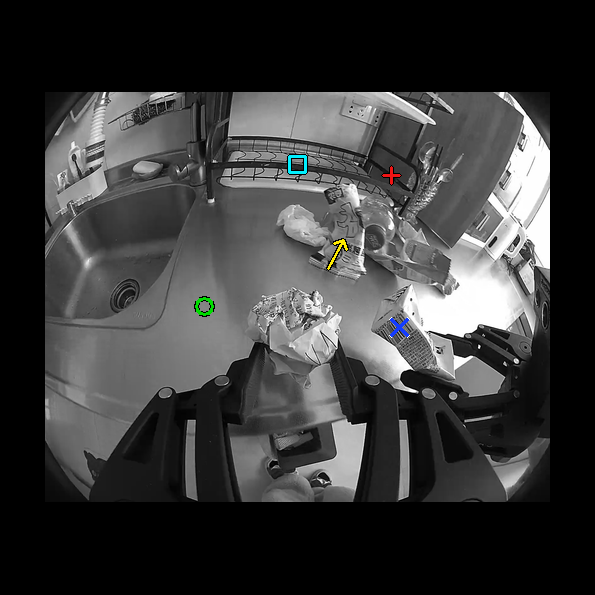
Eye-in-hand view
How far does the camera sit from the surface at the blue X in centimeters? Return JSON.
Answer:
{"answer_cm": 12.2}
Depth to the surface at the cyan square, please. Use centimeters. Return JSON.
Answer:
{"answer_cm": 25.0}
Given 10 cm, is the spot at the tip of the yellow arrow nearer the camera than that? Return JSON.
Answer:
{"answer": false}
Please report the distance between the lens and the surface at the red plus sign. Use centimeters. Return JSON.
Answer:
{"answer_cm": 37.3}
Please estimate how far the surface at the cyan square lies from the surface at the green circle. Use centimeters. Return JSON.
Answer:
{"answer_cm": 24.1}
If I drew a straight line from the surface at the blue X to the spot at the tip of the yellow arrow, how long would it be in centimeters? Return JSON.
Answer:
{"answer_cm": 13.5}
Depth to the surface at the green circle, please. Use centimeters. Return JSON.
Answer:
{"answer_cm": 18.0}
